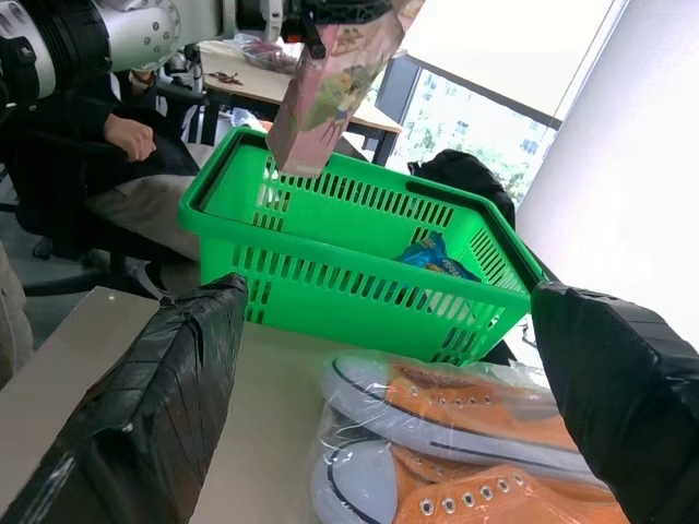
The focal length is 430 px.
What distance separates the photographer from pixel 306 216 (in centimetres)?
63.6

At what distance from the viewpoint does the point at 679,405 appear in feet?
0.194

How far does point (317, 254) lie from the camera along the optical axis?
0.396 meters

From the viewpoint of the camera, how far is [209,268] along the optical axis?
40.5 cm

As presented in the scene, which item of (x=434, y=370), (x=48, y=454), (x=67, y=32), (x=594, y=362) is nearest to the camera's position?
(x=48, y=454)

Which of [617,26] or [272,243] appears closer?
[272,243]

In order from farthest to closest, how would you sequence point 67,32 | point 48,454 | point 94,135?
point 94,135
point 67,32
point 48,454

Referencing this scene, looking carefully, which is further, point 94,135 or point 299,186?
point 94,135

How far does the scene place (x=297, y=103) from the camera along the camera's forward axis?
42.2 centimetres

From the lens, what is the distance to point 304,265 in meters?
0.405

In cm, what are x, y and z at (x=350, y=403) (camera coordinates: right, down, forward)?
(0.5, 11.0, 33.1)

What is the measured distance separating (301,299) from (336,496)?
0.192 m

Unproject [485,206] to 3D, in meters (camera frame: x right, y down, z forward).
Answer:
(0.210, -0.080, 0.639)

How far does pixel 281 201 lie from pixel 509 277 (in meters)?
0.323

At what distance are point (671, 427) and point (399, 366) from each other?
12.59 inches

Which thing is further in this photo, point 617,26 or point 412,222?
point 617,26

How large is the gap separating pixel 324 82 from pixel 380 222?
0.286 metres

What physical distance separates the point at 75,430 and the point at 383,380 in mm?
309

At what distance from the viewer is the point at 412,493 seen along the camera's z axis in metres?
0.283

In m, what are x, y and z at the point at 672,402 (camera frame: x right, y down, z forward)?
(0.047, 0.020, 0.060)

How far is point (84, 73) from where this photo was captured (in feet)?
0.949

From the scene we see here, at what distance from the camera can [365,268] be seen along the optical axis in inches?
15.90

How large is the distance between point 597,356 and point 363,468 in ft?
0.827
